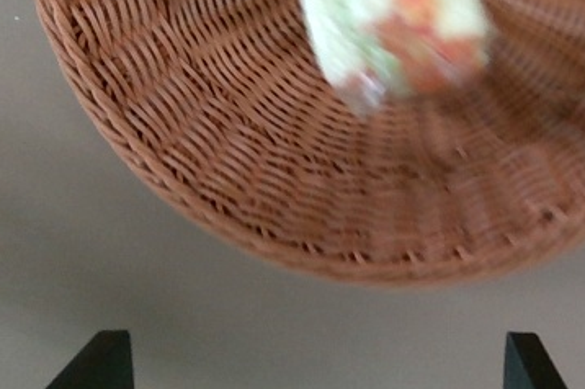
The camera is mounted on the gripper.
tool tip to the basket at <205, 149> = 6.5 inches
